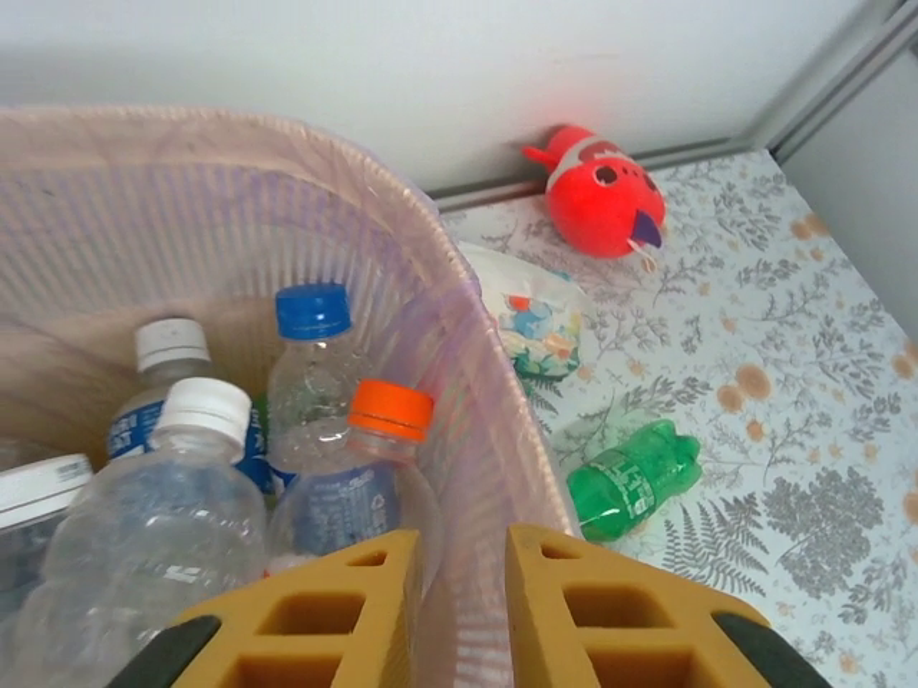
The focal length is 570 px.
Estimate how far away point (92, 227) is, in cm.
20.4
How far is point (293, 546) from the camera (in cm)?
19.0
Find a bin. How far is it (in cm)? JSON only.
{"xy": [145, 214], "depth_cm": 20.6}
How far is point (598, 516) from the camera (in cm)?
42.1
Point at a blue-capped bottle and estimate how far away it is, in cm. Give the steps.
Pixel: (313, 379)
Edge pixels: (305, 470), (321, 283)
Span in the image = √((321 - 305)² + (470 - 283)²) = 188 px
True span ≈ 7.7 cm
Distance from the camera = focal length × true span / span in the image = 570 × 7.7 / 188 = 23.3 cm
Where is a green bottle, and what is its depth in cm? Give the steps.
Pixel: (623, 486)
Edge pixels: (615, 447), (655, 510)
Span in the image = √((655 - 615)² + (510 - 447)²) = 75 px
True span ≈ 5.6 cm
Distance from the camera = focal length × true span / span in the image = 570 × 5.6 / 75 = 42.6 cm
